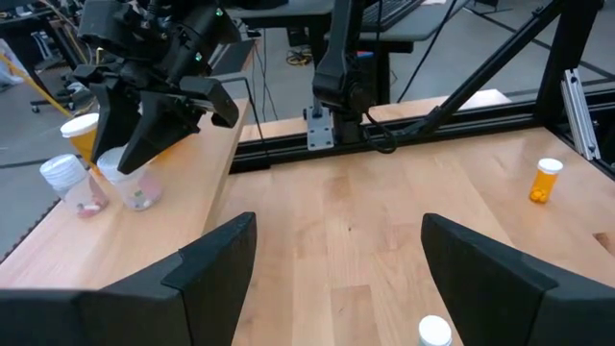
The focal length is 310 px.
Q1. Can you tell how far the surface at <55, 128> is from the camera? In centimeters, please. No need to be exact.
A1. Around 324 cm

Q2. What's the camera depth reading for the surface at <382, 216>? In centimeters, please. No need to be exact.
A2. Around 46 cm

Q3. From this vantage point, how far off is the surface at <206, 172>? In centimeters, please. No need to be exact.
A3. Around 36 cm

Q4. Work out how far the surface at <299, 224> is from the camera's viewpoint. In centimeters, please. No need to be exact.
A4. Around 47 cm

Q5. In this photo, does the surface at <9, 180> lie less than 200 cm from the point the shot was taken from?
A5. No

